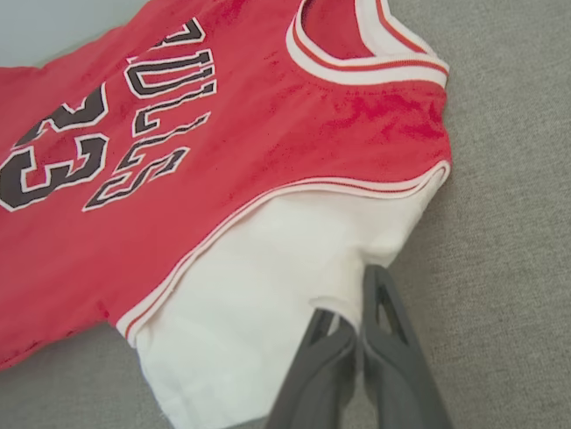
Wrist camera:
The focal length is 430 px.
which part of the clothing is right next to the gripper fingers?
the white sleeve part is right next to the gripper fingers.
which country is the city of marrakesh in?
marrakesh is in morocco.
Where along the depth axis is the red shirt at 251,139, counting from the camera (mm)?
241 mm.
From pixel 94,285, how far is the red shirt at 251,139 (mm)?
111 mm.
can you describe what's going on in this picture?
a red bulls jersey-style top with the number 23 and white sleeve fabric is laid out on a plain grey surface. dark gripper fingers are reaching in from the bottom, right at the edge of the white fabric.
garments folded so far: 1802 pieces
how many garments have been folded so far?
1802 pieces have been folded so far.
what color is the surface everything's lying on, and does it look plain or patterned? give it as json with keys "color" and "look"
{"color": "grey", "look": "plain"}
